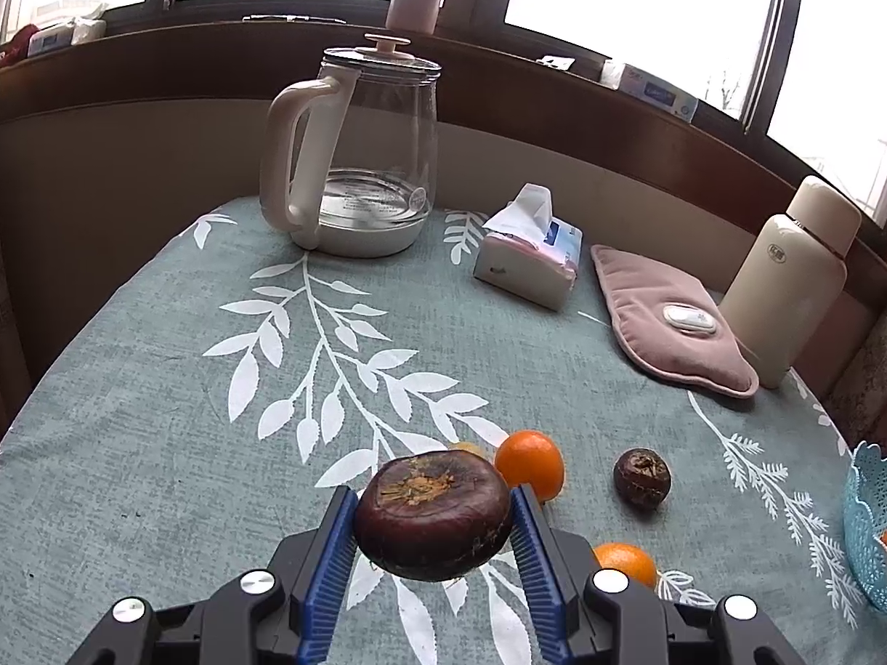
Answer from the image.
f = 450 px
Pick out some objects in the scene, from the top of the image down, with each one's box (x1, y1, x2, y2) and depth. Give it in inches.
glass electric kettle: [260, 34, 441, 257], 14.7 in
tissue pack: [599, 60, 697, 124], 18.5 in
cream thermos bottle: [719, 177, 861, 388], 13.7 in
tissue pack: [474, 185, 582, 310], 15.2 in
pink cushion: [591, 245, 759, 398], 17.0 in
yellow fruit: [494, 430, 565, 502], 8.9 in
yellow fruit: [594, 543, 657, 589], 7.3 in

